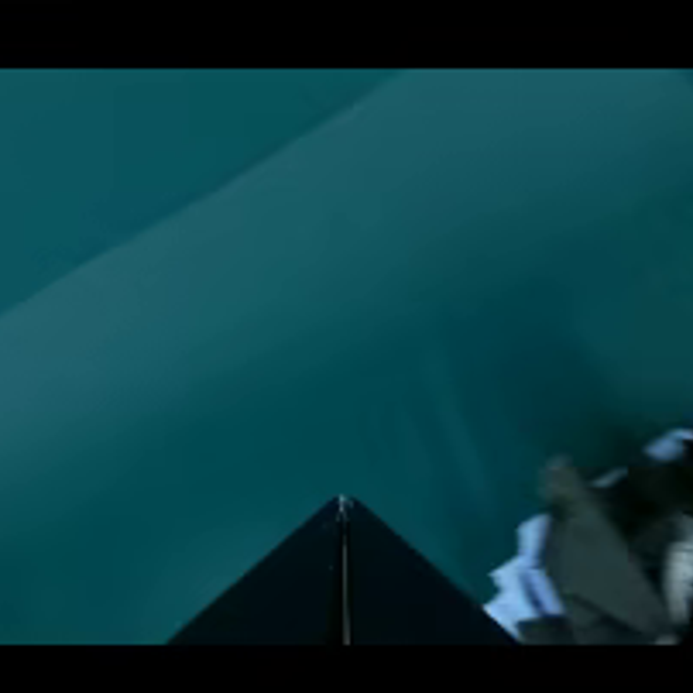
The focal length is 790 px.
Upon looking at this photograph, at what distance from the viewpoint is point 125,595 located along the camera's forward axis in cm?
61.5

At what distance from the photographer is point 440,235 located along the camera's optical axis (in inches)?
24.99

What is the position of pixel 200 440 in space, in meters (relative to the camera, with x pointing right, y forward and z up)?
(-0.121, 0.642, -0.078)

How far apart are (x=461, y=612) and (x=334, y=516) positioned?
0.049 meters

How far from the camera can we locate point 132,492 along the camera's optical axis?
645 mm

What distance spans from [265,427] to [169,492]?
0.320 ft

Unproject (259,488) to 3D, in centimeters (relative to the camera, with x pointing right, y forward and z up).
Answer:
(-6.9, 61.3, -11.2)

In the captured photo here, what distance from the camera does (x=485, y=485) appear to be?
1.846 ft

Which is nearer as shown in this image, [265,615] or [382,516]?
[265,615]

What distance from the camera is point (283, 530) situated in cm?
59.5

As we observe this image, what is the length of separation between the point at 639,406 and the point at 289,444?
0.257 m

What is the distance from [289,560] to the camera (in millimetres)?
130

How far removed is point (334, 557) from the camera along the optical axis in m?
0.137

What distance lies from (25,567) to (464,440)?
15.24 inches

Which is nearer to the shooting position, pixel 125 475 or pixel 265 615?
pixel 265 615

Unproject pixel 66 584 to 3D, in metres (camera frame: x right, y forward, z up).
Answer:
(-0.233, 0.634, -0.199)

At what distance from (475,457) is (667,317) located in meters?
0.165

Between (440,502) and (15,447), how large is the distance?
1.280 ft

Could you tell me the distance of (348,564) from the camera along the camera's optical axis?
138 mm

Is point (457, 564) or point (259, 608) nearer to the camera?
point (259, 608)

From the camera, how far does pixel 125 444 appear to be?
2.169ft
